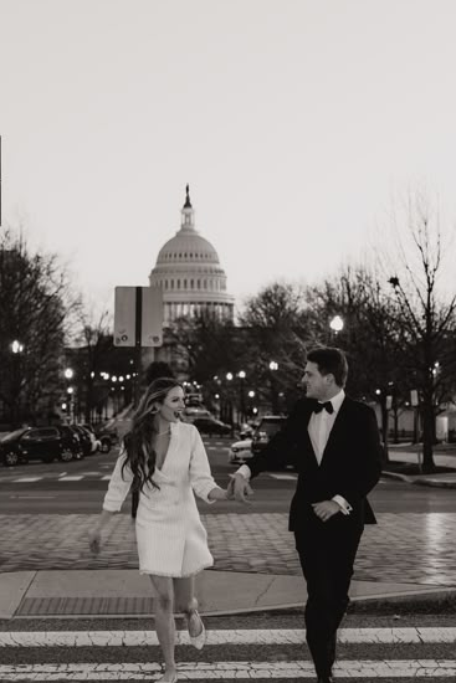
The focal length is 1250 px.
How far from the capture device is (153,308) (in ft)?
44.1

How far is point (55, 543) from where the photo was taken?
14.1 meters

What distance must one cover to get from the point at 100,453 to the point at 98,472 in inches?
1049

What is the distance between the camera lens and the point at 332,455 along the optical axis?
21.9 feet

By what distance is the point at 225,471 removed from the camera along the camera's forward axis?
37.2 metres

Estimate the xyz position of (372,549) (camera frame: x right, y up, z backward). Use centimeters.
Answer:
(153, -221, -1329)

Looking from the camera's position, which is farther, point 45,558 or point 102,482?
point 102,482

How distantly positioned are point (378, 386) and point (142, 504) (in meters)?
33.7

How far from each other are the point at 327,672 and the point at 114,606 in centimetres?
331

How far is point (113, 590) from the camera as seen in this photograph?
400 inches

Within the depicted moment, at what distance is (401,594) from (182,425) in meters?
3.34

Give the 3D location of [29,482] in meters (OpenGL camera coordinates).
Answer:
(-4.95, -3.51, -31.31)

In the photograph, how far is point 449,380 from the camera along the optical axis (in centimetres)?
5393

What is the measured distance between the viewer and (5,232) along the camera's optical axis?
205 feet

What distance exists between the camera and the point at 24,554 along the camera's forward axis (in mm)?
12943

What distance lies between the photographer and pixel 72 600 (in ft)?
32.1

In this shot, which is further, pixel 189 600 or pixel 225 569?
pixel 225 569

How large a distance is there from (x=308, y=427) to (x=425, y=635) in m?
2.44

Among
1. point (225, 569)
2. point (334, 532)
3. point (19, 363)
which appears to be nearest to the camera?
point (334, 532)

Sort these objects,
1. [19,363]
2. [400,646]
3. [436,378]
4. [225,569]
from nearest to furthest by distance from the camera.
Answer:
[400,646] < [225,569] < [436,378] < [19,363]

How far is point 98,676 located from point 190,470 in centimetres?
134

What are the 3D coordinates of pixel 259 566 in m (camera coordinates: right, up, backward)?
(0.29, -2.12, -11.80)

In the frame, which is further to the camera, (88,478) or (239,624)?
(88,478)
